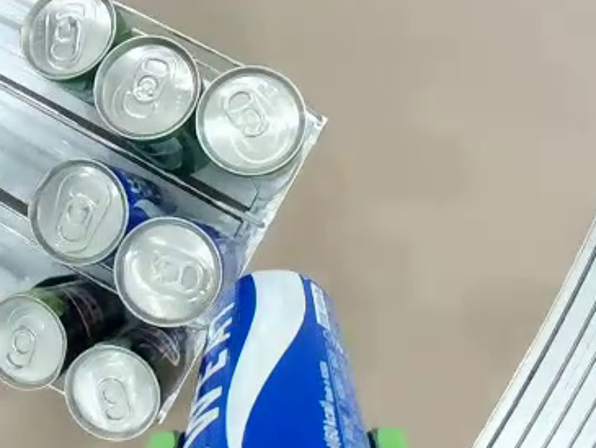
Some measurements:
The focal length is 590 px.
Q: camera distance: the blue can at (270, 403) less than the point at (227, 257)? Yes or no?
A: Yes
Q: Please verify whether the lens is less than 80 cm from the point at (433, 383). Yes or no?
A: Yes
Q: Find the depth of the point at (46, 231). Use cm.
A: 27.0 cm
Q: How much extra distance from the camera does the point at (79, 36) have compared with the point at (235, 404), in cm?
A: 13.7 cm
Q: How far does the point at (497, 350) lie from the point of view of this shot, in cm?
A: 42.0 cm
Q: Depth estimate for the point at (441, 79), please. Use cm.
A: 41.7 cm
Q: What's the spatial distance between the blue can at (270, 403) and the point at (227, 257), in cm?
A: 17.0 cm
